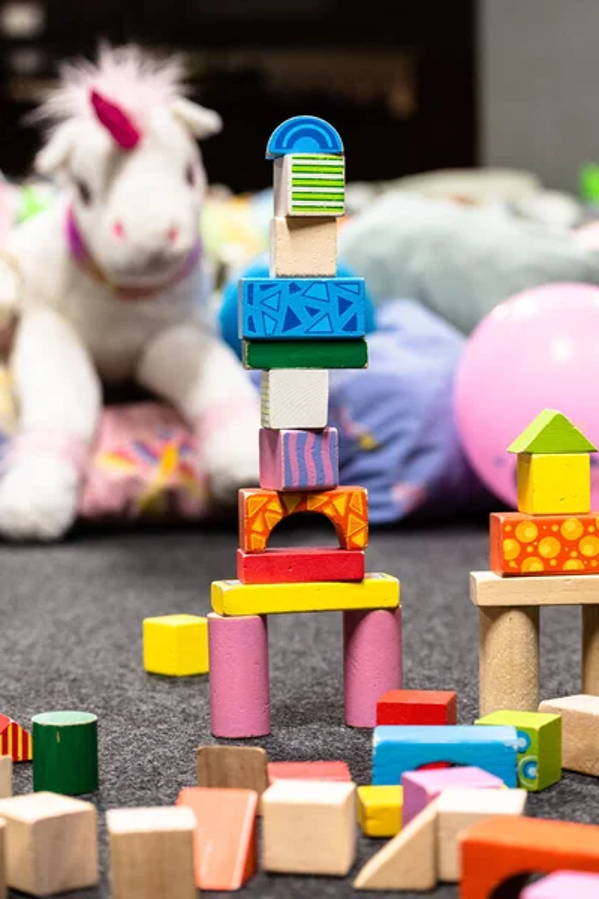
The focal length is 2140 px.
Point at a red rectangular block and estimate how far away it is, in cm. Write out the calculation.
Position in the image: (300, 565)
Edges: (237, 567), (364, 564)
Apparent size = sqrt((364 - 237)^2 + (567 - 564)^2) = 127 px
Real size: about 6.0 cm
Depth = focal length * real size / apparent size = 2140 * 6.0 / 127 = 101.1 cm
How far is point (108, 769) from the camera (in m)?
0.96
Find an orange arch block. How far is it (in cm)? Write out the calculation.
Position in the image: (291, 504)
Edges: (240, 516), (367, 513)
Apparent size = sqrt((367 - 240)^2 + (516 - 513)^2) = 127 px
Real size: about 6.1 cm
Depth = focal length * real size / apparent size = 2140 * 6.1 / 127 = 102.8 cm
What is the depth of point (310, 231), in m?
1.01
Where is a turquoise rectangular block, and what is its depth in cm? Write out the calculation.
Position in the image: (444, 748)
Edges: (373, 751), (517, 748)
Apparent size = sqrt((517 - 373)^2 + (751 - 748)^2) = 144 px
Real size: about 6.1 cm
Depth = focal length * real size / apparent size = 2140 * 6.1 / 144 = 90.7 cm
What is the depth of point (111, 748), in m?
0.99
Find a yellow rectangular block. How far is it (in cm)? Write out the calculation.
Position in the image: (306, 597)
Edges: (213, 600), (399, 592)
Apparent size = sqrt((399 - 213)^2 + (600 - 592)^2) = 186 px
Real size: about 8.8 cm
Depth = focal length * real size / apparent size = 2140 * 8.8 / 186 = 101.2 cm
